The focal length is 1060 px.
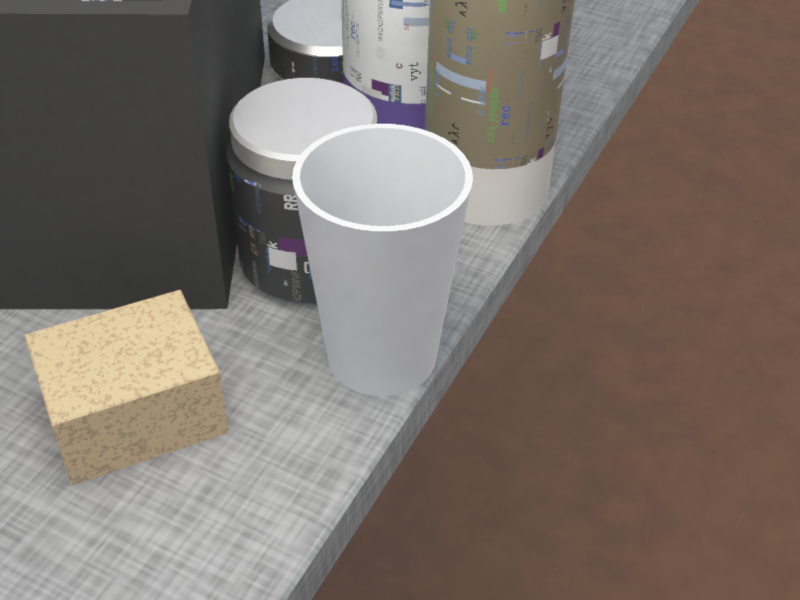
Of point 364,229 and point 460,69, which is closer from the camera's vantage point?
point 364,229

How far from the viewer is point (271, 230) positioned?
52.6 centimetres

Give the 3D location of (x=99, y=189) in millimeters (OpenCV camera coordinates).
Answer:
(-143, -53, 504)

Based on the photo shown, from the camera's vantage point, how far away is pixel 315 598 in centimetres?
145.1

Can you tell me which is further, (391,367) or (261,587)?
(391,367)

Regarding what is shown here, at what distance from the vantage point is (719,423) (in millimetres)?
1692

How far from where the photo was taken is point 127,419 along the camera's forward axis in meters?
0.46

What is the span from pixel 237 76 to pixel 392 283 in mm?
209

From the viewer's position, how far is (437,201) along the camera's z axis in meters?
0.49

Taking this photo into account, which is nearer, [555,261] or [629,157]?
[555,261]

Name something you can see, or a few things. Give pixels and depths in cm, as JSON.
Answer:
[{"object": "box", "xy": [128, 385], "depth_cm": 46.0}]

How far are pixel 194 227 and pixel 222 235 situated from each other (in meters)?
0.02

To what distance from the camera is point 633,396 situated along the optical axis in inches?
68.19

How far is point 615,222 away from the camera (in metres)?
2.07

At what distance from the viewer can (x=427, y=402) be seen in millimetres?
530

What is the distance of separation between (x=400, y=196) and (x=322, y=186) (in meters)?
0.04

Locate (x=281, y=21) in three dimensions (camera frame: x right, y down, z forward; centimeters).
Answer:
(-8.0, -18.9, 71.5)

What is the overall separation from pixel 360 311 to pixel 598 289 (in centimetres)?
150.2
